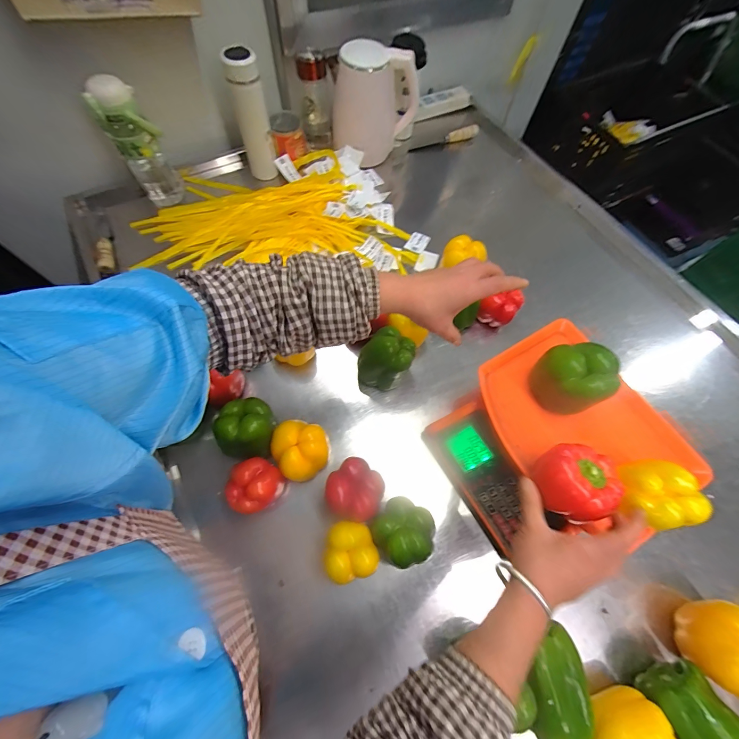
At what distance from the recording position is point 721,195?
1438mm

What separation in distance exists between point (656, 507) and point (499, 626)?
217 millimetres

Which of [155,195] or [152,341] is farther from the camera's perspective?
[155,195]

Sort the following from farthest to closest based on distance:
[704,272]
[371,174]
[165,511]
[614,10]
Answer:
[704,272] → [614,10] → [371,174] → [165,511]

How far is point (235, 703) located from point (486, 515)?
1.261 ft

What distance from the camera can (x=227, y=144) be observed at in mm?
821

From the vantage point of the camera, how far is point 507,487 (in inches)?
18.56

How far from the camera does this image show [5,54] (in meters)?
0.49

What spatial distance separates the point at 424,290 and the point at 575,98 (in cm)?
167.5

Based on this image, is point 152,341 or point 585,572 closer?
point 152,341

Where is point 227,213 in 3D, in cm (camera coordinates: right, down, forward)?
(-31.0, -34.1, 70.2)

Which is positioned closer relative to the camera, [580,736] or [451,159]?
[580,736]

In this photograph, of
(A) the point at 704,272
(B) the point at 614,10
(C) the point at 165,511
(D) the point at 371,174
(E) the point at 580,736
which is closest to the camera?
(C) the point at 165,511

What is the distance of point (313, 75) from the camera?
65.2 centimetres

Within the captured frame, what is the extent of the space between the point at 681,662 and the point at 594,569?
0.885 ft

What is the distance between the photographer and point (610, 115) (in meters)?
1.45

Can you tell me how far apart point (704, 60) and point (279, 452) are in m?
2.44

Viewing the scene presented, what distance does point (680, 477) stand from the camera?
1.172ft

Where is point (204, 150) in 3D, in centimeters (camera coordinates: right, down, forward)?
(-43.7, -57.8, 84.8)

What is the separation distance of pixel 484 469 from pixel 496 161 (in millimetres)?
1211

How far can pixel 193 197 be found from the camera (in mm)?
722

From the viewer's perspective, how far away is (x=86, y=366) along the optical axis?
203mm

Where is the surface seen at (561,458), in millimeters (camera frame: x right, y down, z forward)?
(216, 100, 361)
